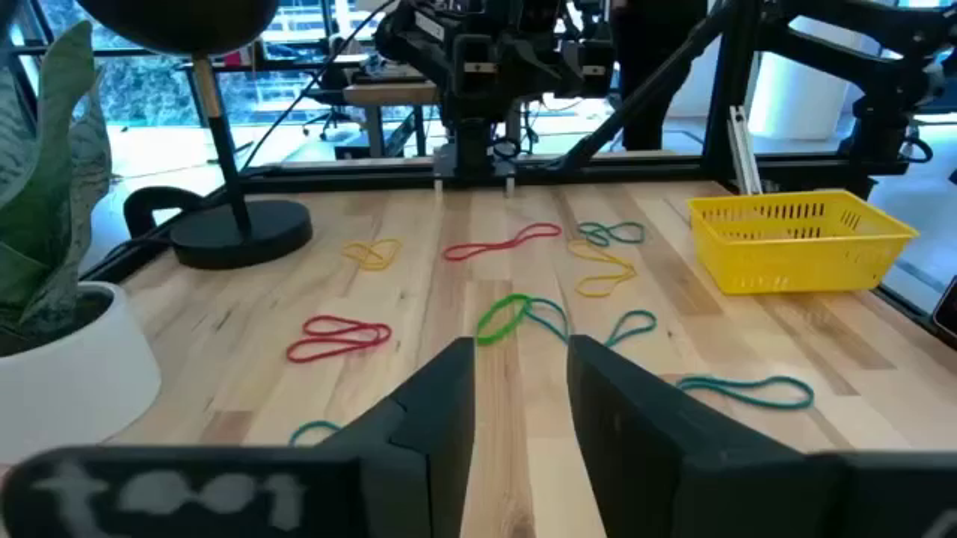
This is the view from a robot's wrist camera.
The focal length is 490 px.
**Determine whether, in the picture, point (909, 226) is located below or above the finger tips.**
above

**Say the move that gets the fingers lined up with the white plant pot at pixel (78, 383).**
0.251 m left; 0.103 m down

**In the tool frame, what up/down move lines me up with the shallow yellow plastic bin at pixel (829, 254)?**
0.065 m down

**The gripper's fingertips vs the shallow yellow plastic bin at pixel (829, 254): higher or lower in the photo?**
lower

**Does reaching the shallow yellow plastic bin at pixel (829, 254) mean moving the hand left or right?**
right

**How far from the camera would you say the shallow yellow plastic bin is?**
about 0.399 m

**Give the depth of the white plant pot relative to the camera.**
about 0.285 m

